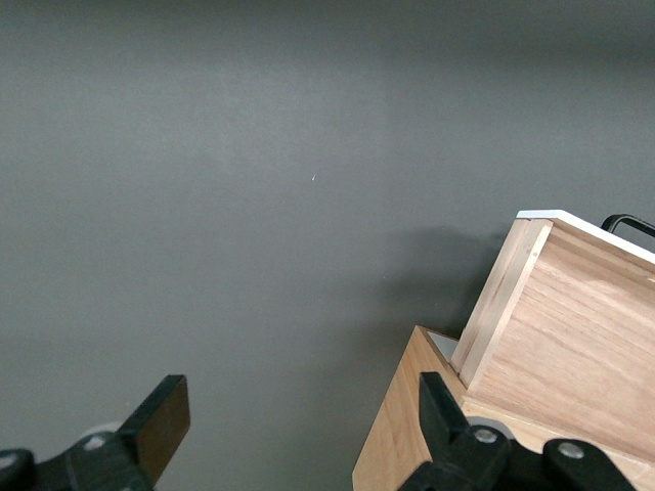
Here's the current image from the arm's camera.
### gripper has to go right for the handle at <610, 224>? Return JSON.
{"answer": true}

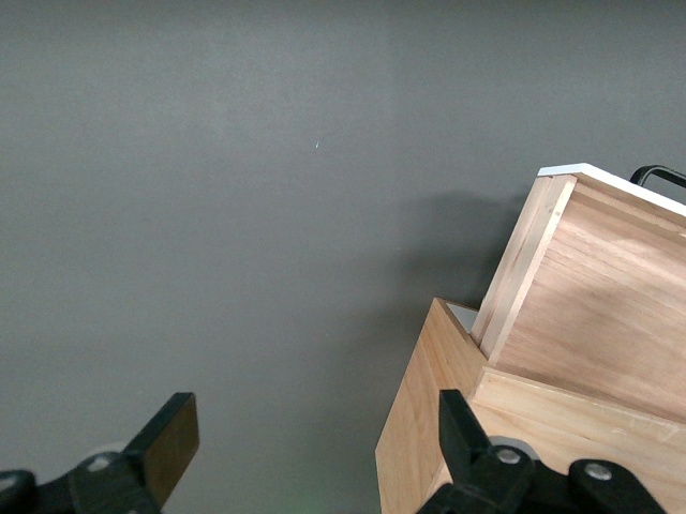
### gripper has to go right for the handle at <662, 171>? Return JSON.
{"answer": true}

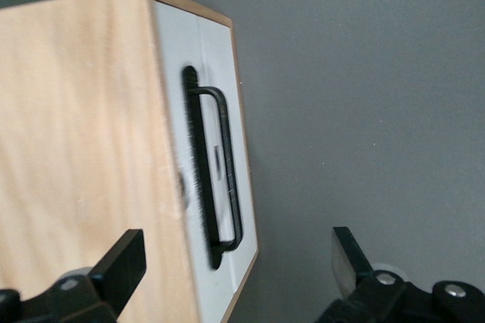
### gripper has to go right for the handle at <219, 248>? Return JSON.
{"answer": false}

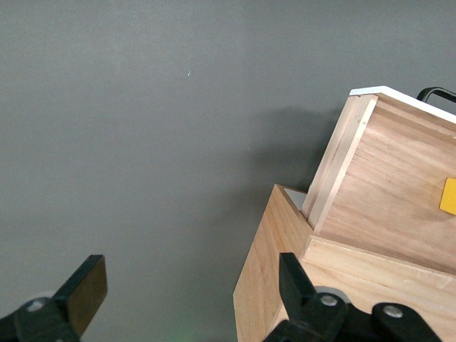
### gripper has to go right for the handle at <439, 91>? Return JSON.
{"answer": true}

